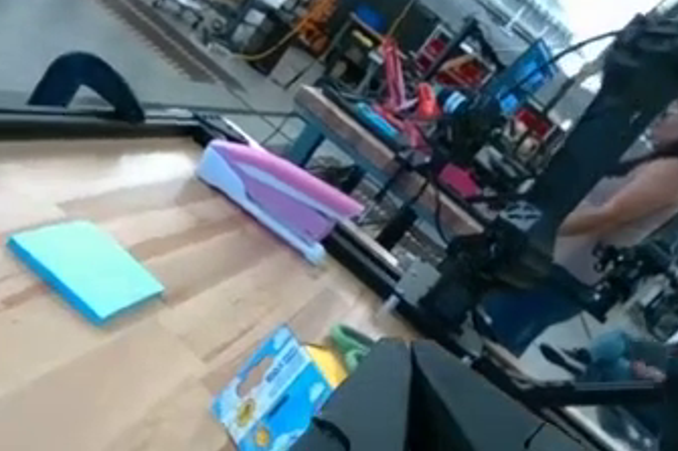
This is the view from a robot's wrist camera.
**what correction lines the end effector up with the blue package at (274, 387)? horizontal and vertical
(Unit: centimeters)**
Left: 6.1 cm and down: 14.7 cm

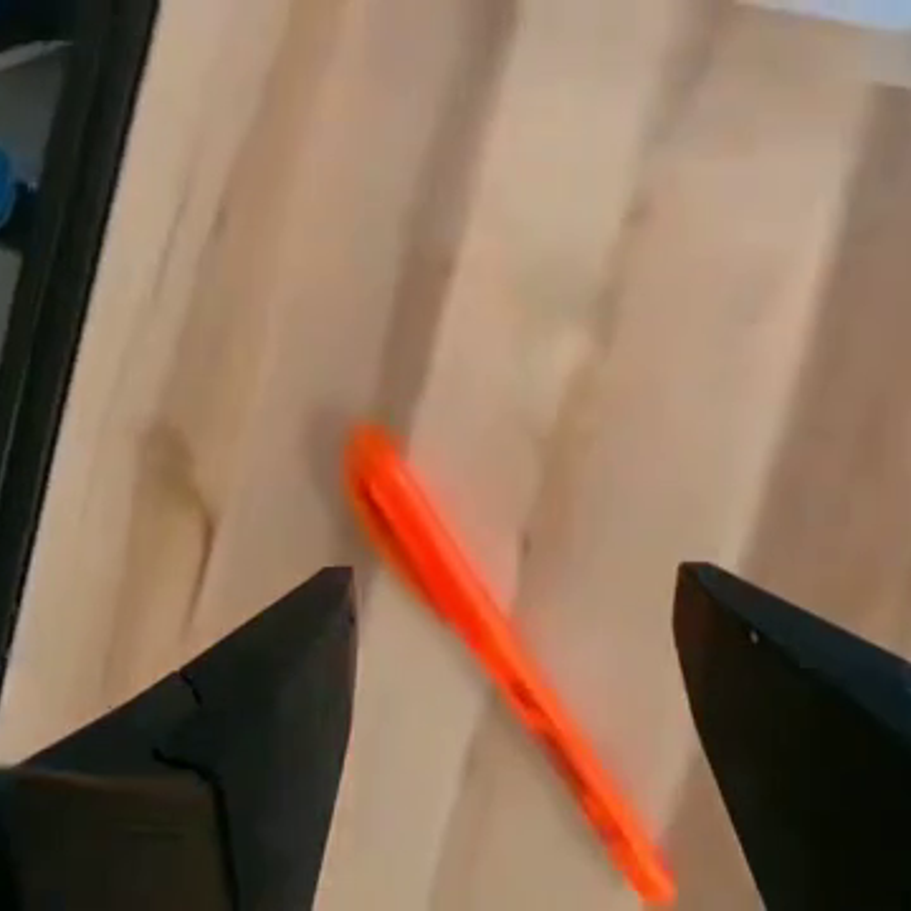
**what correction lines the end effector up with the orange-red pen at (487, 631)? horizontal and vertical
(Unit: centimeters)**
Left: 0.2 cm and down: 5.6 cm

